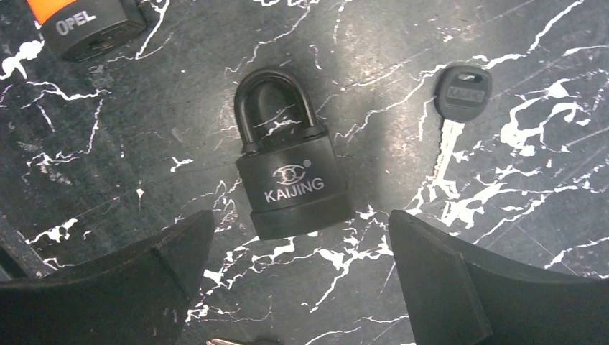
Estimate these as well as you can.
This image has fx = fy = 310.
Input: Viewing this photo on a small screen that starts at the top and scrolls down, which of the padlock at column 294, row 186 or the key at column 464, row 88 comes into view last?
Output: the padlock
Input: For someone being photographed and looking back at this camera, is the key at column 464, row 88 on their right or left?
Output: left
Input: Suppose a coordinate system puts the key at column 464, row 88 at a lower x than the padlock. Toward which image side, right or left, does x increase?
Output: left
